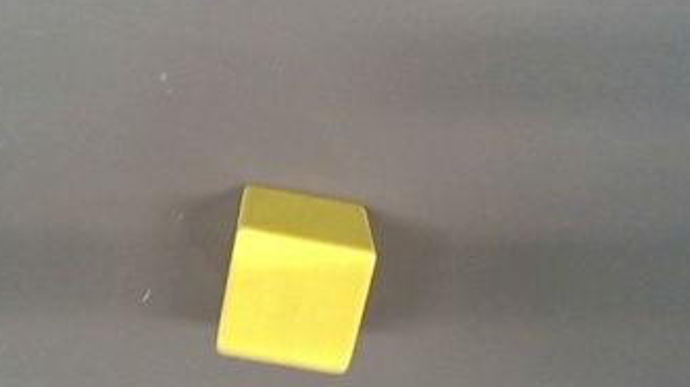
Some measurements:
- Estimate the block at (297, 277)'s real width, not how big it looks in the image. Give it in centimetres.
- approx. 4.9 cm
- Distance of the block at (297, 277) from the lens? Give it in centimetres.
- approx. 28.4 cm
